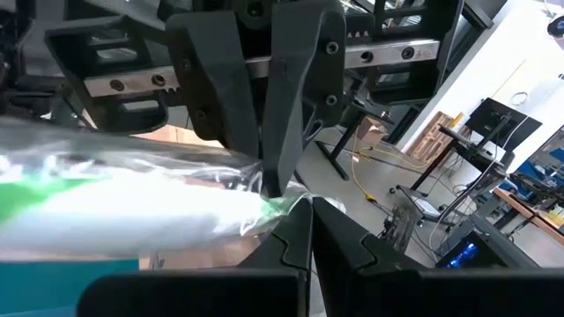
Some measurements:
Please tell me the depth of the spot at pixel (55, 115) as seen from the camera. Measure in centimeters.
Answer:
43.5 centimeters
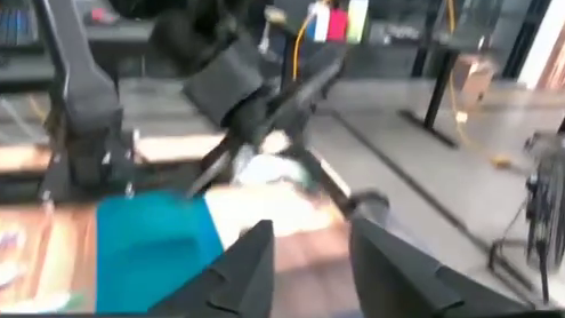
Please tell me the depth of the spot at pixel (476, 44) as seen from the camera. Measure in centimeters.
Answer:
277.5 centimeters
